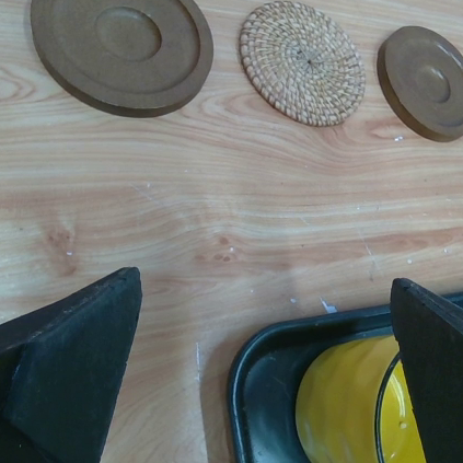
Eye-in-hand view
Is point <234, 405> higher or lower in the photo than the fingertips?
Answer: lower
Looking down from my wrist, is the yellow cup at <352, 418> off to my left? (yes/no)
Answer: no
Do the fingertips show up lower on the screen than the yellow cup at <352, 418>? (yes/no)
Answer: no
